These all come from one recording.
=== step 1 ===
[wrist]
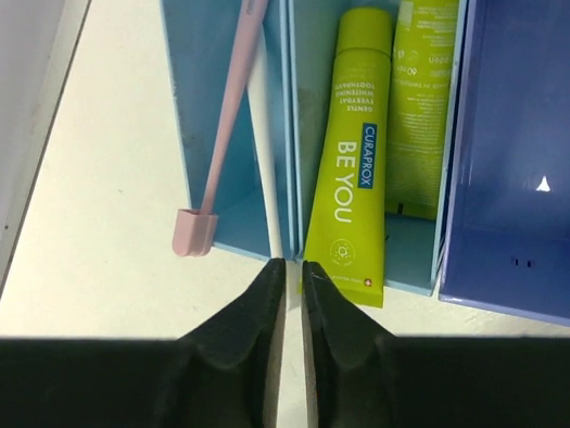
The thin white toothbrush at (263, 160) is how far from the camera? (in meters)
0.243
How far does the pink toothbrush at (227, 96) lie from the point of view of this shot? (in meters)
0.247
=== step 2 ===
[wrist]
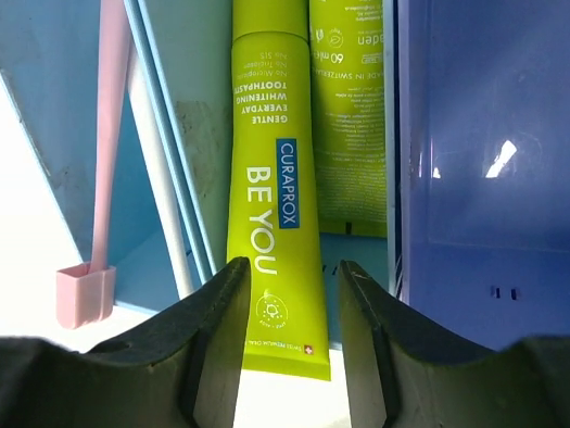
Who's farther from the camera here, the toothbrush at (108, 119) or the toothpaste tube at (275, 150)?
toothbrush
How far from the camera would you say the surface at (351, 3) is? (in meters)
0.148
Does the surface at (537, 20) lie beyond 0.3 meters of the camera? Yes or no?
no
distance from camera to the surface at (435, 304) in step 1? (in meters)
0.292
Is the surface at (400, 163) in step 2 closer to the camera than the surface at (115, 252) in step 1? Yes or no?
yes
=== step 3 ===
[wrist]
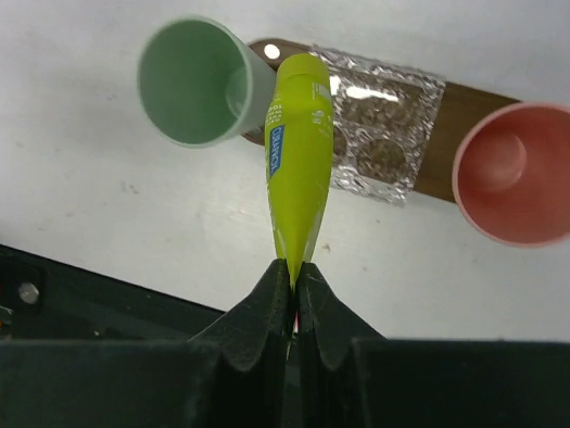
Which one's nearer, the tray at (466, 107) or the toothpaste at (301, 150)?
toothpaste
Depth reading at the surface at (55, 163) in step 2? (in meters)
0.186
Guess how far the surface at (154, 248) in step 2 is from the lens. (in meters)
0.224
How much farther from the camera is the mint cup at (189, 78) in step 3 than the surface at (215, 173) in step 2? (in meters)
0.183
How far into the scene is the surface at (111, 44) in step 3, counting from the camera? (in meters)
0.474
